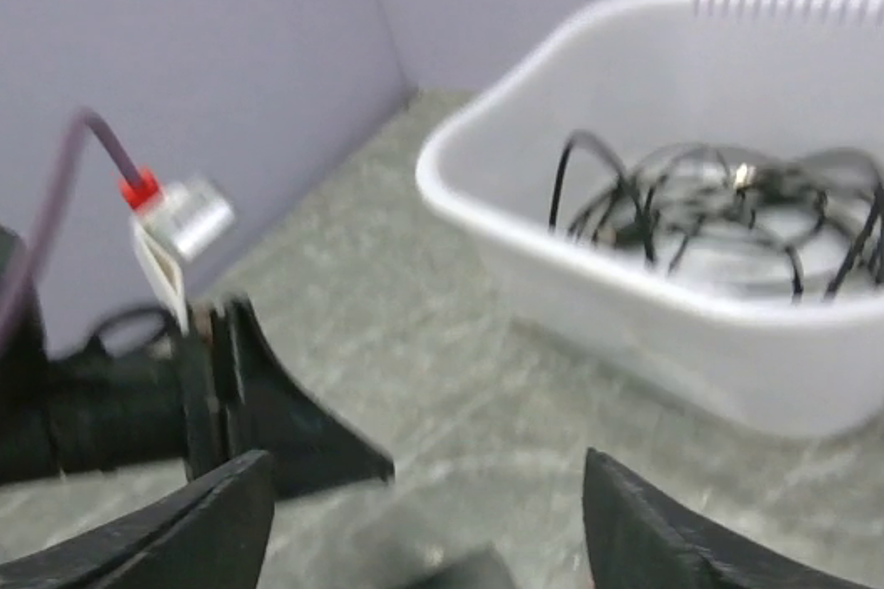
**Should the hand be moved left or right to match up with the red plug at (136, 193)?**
left

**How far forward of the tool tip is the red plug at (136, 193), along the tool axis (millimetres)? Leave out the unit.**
196

